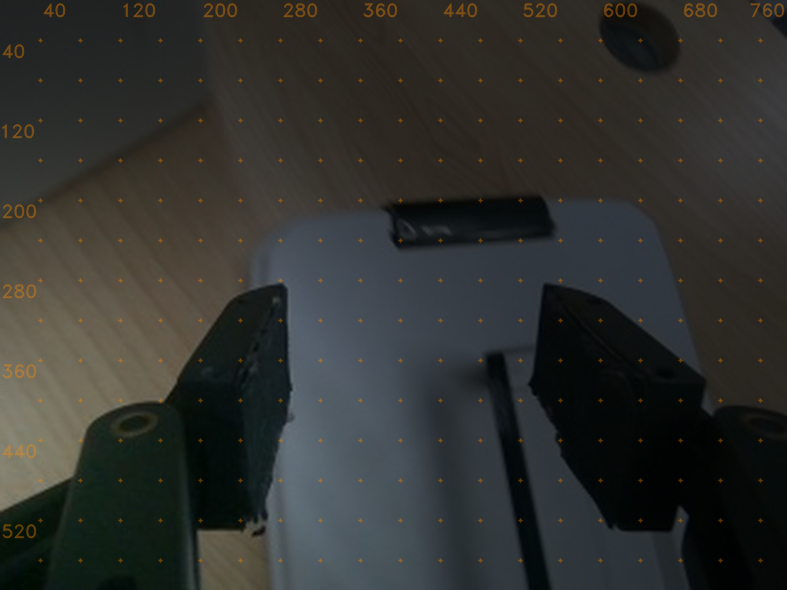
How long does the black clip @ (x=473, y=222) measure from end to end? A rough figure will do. 0.07 metres
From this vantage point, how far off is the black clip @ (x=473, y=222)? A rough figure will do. 0.22 metres
